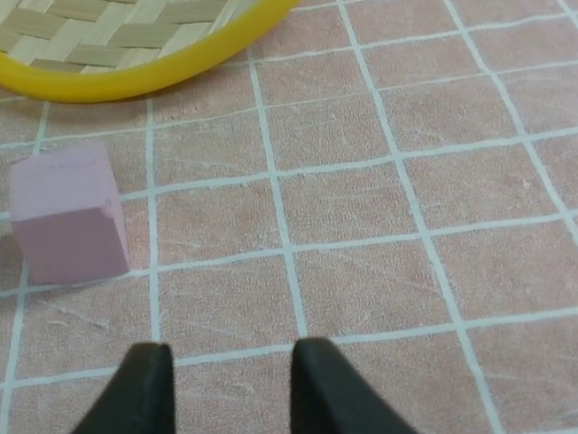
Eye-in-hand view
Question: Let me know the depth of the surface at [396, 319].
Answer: 267 mm

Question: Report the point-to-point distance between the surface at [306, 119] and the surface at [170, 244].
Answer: 85 mm

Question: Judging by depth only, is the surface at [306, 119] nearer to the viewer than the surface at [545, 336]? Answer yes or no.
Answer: no

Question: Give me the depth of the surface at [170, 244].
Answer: 295 mm

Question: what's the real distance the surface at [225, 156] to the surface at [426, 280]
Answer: 98 mm

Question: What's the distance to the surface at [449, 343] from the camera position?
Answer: 260 mm

